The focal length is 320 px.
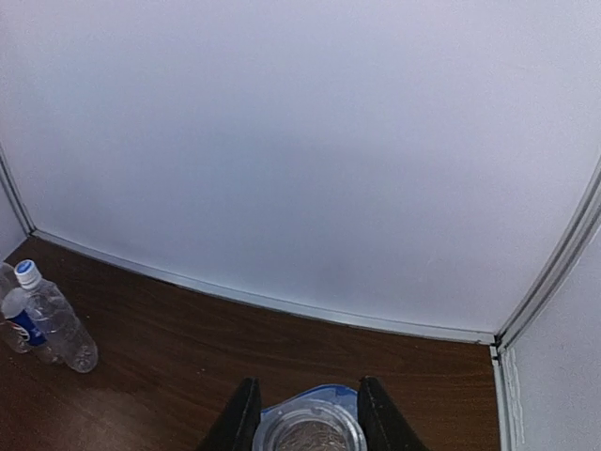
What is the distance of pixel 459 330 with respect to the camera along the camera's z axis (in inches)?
20.36

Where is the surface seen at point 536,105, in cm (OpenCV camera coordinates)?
(26.6, -13.5, 28.2)

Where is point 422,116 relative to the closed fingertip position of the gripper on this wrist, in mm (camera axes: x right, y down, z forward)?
(130, -175, 237)

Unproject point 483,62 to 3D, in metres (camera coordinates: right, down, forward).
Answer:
(0.190, -0.172, 0.275)

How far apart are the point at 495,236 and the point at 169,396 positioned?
52.2 cm

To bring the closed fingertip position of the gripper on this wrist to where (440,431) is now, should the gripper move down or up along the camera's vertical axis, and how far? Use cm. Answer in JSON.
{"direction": "down", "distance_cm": 24.5}

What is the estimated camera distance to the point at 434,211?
39.6 centimetres

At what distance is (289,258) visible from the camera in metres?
0.502

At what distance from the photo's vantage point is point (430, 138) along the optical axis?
0.342m

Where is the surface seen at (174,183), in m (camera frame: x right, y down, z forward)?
(-0.203, -0.062, 0.465)

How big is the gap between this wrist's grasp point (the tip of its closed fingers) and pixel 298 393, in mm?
377

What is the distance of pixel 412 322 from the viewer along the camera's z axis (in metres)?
0.531

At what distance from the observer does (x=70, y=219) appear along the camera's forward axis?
59.9 centimetres

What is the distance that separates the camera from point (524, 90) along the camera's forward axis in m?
0.277

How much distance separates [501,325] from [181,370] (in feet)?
1.840

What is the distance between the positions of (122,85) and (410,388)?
24.49 inches

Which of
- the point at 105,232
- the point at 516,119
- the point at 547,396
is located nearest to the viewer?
the point at 516,119

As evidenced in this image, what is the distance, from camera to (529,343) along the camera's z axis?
43.1cm

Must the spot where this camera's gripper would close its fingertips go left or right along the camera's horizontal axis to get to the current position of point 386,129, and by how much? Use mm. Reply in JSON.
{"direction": "right", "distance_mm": 92}

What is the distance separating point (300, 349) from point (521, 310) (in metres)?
0.383

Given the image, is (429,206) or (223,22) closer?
(223,22)

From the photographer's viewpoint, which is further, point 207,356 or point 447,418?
point 207,356

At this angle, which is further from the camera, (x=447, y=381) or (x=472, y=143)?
(x=447, y=381)

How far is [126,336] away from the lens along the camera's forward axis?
1.509ft

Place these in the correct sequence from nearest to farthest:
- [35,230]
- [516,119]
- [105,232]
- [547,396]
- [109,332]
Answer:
[516,119] → [547,396] → [109,332] → [105,232] → [35,230]

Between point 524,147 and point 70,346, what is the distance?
66.2 centimetres

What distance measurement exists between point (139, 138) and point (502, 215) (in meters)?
0.536
